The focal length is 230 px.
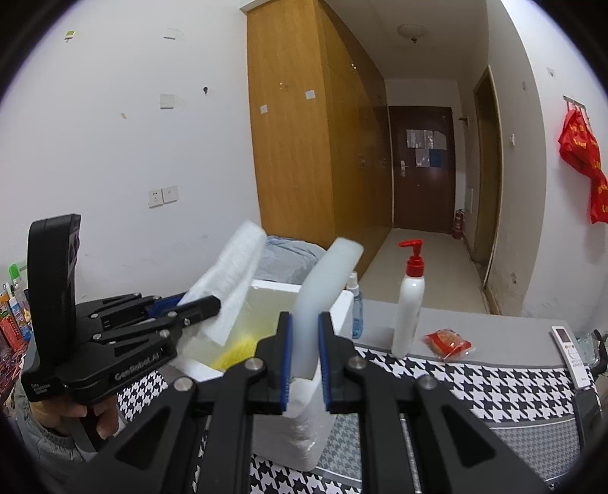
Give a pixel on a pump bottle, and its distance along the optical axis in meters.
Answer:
(409,311), 0.316 meters

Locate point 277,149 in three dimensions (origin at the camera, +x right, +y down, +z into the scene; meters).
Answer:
(-0.182, -0.735, 1.442)

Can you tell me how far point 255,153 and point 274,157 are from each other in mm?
173

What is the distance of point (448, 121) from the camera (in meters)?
2.587

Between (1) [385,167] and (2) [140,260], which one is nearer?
(2) [140,260]

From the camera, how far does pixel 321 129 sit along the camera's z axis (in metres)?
1.253

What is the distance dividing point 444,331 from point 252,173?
1.552 meters

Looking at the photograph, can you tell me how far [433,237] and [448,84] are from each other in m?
2.530

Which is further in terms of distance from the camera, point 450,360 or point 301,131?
point 301,131

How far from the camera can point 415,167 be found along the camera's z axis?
124.44 inches

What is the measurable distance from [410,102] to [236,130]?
300.1 cm

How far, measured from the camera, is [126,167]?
794 millimetres

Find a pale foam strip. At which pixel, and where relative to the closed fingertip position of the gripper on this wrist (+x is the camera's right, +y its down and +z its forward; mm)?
(323,288), offset (10, -18, 10)

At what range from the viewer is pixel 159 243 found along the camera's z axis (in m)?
1.036

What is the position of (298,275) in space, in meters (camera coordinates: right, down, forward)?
(-0.034, 0.095, 1.300)

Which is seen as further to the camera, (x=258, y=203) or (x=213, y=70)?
(x=258, y=203)

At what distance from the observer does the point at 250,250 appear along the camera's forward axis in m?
0.209

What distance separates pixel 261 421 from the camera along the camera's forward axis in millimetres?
143

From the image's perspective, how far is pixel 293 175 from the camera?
1.464m
